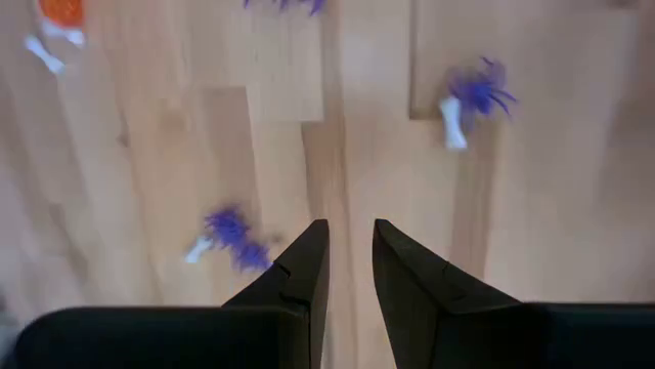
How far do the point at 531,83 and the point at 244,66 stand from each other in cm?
14.3

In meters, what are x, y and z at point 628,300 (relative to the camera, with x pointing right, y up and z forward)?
(0.157, -0.061, 0.169)

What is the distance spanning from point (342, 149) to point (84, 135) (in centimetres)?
17.6

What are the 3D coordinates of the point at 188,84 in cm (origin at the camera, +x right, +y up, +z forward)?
(-7.8, 5.6, 19.1)

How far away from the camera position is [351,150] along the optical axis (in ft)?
0.591

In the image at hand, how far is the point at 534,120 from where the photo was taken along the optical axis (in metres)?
0.154

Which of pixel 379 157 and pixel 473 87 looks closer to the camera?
pixel 473 87

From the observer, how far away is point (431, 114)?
6.48 inches

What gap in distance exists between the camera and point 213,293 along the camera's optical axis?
236mm

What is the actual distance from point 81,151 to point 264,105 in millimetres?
141

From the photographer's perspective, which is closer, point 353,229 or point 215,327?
point 215,327

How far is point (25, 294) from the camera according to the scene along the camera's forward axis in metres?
0.290

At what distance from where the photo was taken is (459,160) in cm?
16.8

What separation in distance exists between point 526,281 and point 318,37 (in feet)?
0.558

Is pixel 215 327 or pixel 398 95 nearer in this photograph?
pixel 215 327

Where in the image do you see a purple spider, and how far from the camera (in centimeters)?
(233, 235), 21.3 centimeters

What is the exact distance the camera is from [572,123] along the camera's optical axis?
0.151 m

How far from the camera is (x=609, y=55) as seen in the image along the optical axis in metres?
0.140
